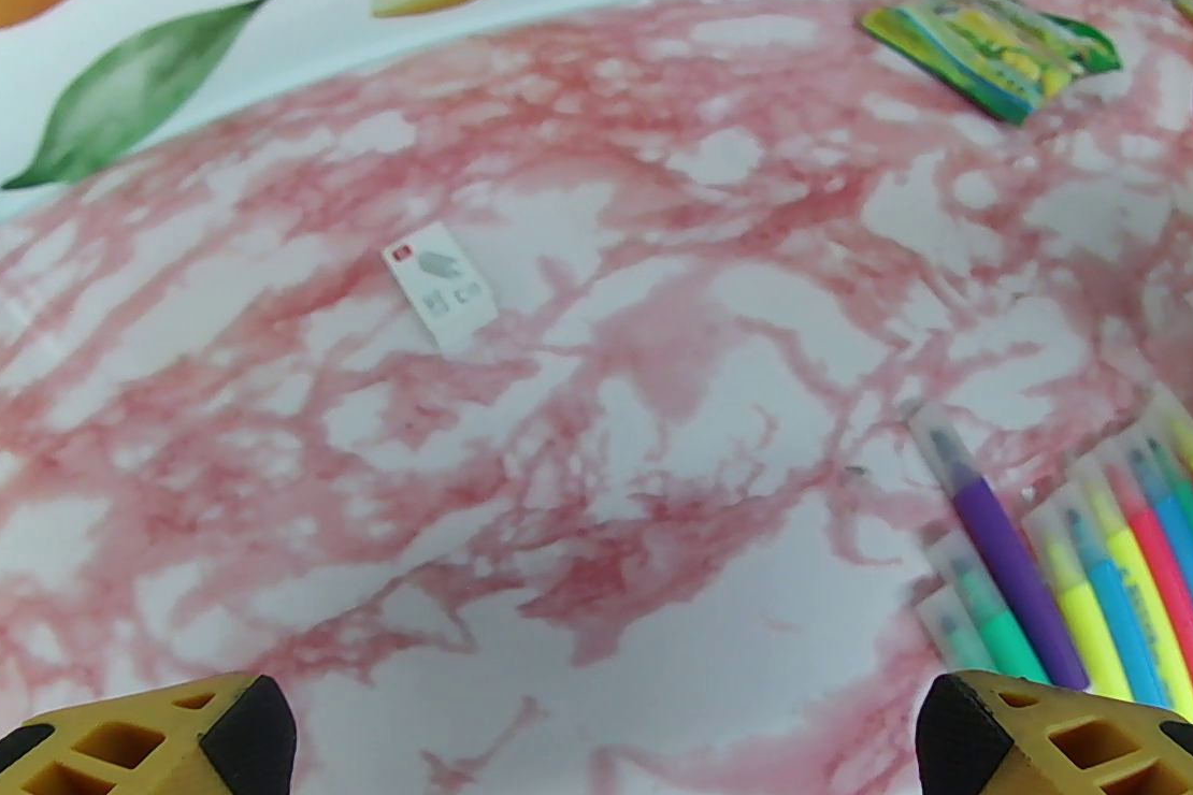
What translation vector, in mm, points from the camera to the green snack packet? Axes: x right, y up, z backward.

247, 192, -360

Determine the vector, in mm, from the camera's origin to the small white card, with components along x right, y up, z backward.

-66, 36, -298

